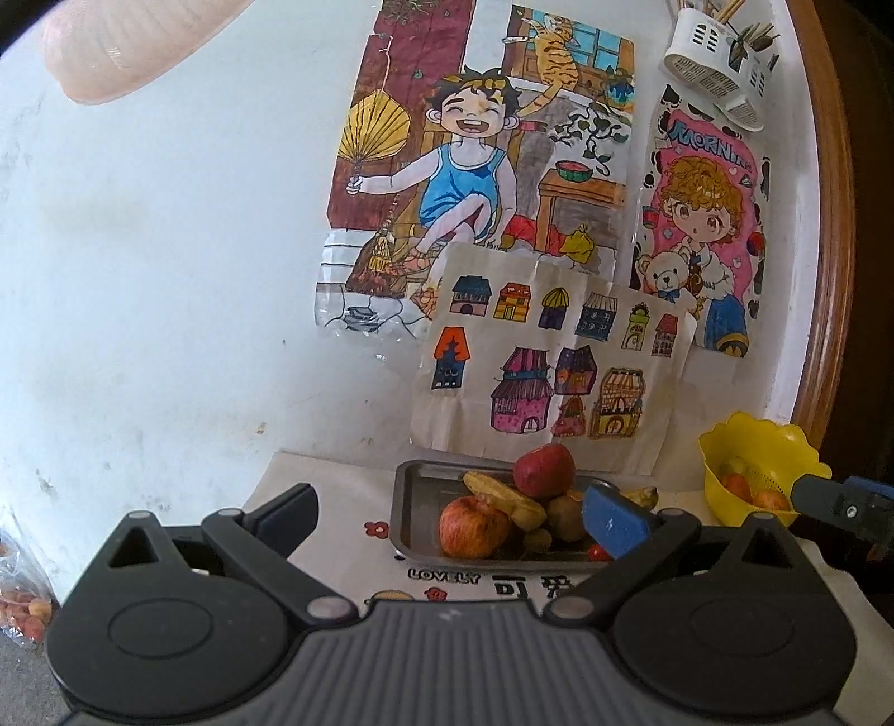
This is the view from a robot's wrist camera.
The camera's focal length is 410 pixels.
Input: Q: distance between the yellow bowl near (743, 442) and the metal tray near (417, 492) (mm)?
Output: Looks like 529 mm.
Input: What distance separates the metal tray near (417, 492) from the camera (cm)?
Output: Looks like 48.9 cm.
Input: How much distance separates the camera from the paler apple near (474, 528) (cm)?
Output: About 35.6 cm from the camera.
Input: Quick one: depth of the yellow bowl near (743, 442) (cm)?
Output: Approximately 55.3 cm.
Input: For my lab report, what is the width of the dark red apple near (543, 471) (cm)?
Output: My estimate is 7.0 cm.
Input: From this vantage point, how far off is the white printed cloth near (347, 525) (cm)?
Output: It's about 40.3 cm away.
